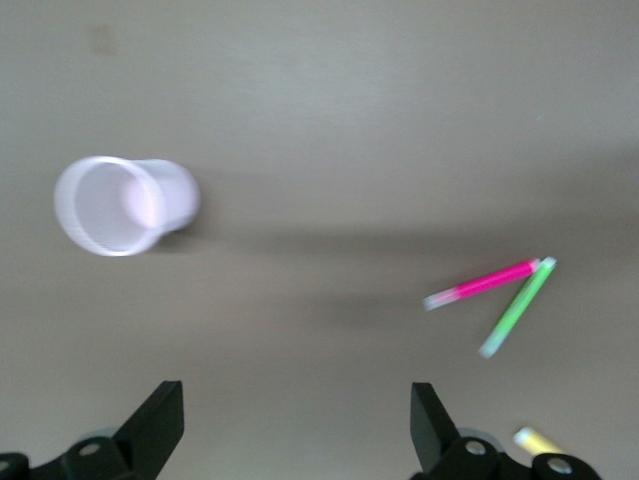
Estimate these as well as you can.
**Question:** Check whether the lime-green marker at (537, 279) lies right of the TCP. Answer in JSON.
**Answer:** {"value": true}

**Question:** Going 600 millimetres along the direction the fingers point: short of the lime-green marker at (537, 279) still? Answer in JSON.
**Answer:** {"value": false}

